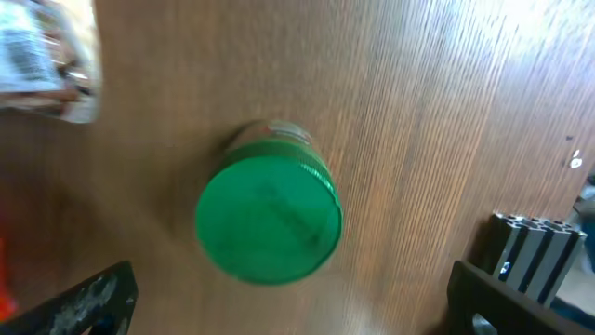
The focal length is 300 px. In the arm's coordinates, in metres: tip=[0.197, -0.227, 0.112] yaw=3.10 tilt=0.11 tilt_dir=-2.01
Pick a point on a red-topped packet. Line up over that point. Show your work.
Red-topped packet: pixel (50, 69)
Going straight down, the gripper lands at: (291, 215)
Error right in the picture ≈ -0.119 m
Error up in the picture ≈ 0.062 m
Picture right, in the arm's axes = (cos(yaw), sin(yaw)) = (cos(3.10), sin(3.10)) = (-0.999, 0.042)
Picture up, in the arm's axes = (-sin(yaw), cos(yaw)) = (-0.042, -0.999)
Move = error right × picture right + error up × picture up = -0.119 × (-0.999, 0.042) + 0.062 × (-0.042, -0.999) = (0.116, -0.067) m
Goal = tip + move = (0.197, -0.227) + (0.116, -0.067) = (0.313, -0.294) m
Length of the move = √(0.116² + (-0.067)²) = 0.134 m
Lined up before moving (within 0.02 m)? 0.134 ≥ 0.02, so no
